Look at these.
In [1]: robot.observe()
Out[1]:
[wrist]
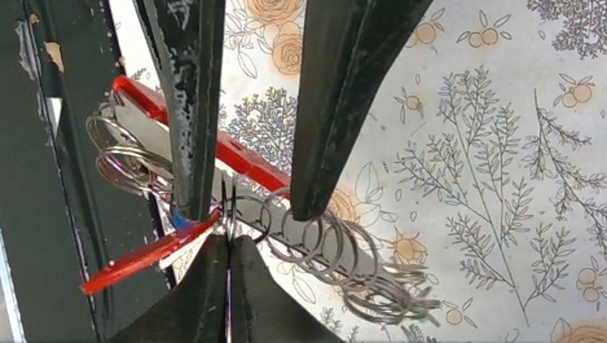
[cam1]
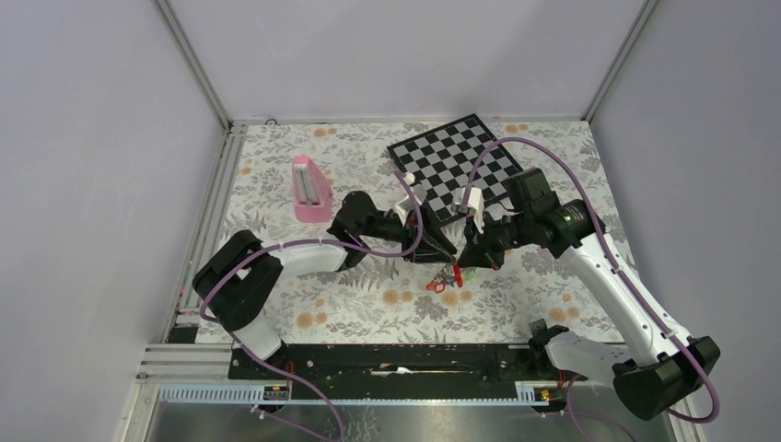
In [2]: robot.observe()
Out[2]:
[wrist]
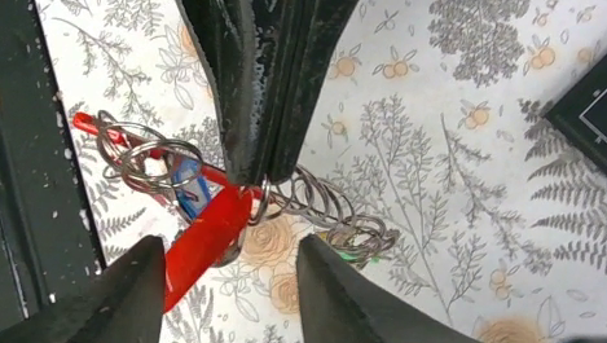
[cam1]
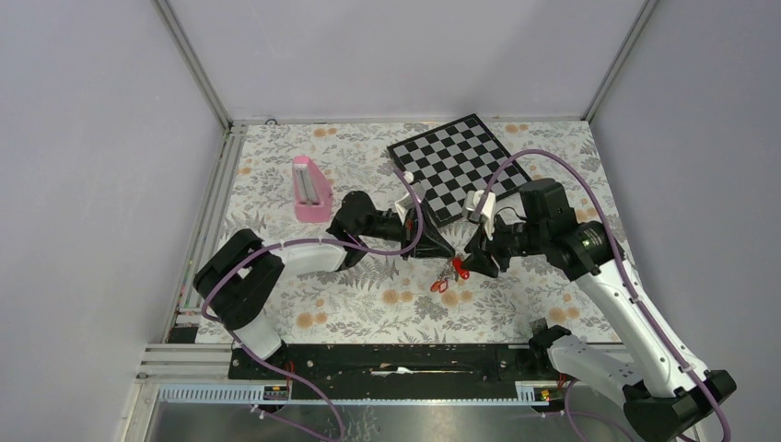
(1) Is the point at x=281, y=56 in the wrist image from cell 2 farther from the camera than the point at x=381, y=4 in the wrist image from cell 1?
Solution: yes
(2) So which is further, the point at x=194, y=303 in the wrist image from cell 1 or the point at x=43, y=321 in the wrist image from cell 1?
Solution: the point at x=43, y=321 in the wrist image from cell 1
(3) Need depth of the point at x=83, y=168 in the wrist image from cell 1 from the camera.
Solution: 38.0 centimetres
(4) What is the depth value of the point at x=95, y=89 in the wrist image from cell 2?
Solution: 38.2 centimetres
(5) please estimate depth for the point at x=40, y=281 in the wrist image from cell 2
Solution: 36.6 centimetres
